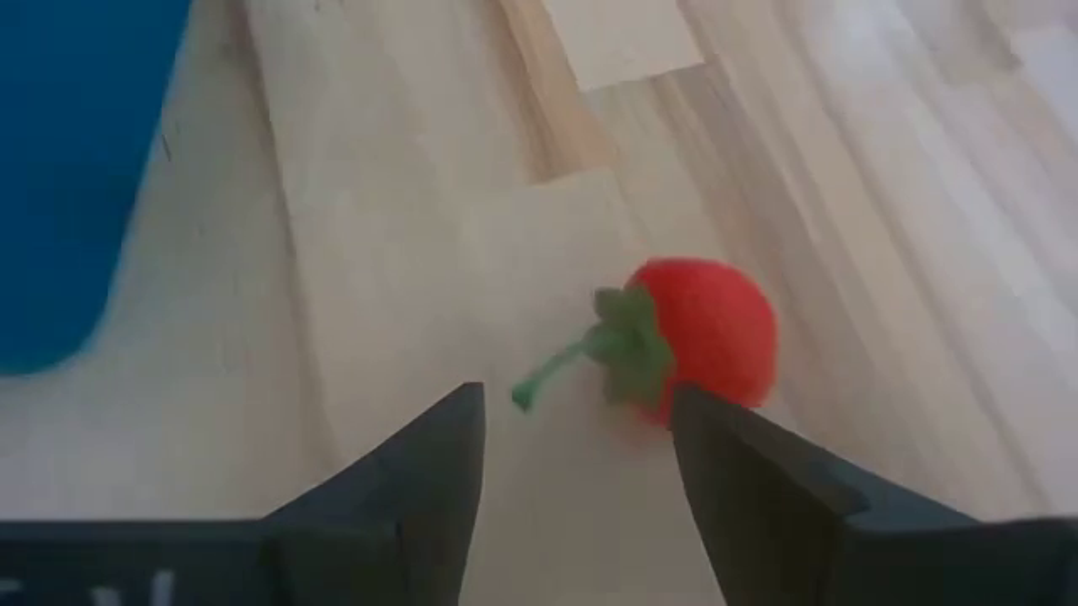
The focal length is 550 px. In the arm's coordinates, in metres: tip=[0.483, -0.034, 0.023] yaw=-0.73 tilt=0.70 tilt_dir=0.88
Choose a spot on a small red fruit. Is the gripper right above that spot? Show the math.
Small red fruit: pixel (708, 334)
Where the gripper would land: (579, 419)
Error right in the picture ≈ 0.026 m
Error up in the picture ≈ 0.013 m
Picture right, in the arm's axes = (cos(yaw), sin(yaw)) = (cos(-0.73), sin(-0.73)) = (0.745, -0.667)
Picture up, in the arm's axes = (-sin(yaw), cos(yaw)) = (0.667, 0.745)
Move = error right × picture right + error up × picture up = 0.026 × (0.745, -0.667) + 0.013 × (0.667, 0.745) = (0.028, -0.008) m
Target = tip + move = (0.483, -0.034) + (0.028, -0.008) = (0.511, -0.042) m
Length of the move = √(0.028² + (-0.008)²) = 0.029 m
Lined up (within 0.02 m)? 0.029 ≥ 0.02, so no
